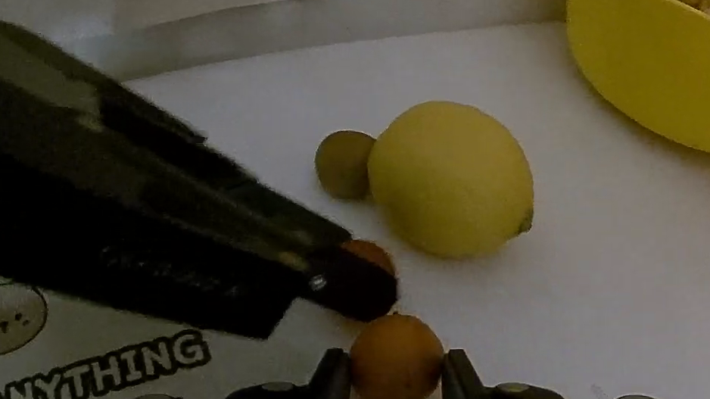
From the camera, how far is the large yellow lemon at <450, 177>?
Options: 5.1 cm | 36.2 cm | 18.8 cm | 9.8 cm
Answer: 18.8 cm
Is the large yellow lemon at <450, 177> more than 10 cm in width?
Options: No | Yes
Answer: No
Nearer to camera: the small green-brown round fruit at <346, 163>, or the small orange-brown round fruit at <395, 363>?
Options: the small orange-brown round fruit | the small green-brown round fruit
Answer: the small orange-brown round fruit
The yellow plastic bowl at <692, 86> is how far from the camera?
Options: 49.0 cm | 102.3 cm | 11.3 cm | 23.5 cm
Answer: 23.5 cm
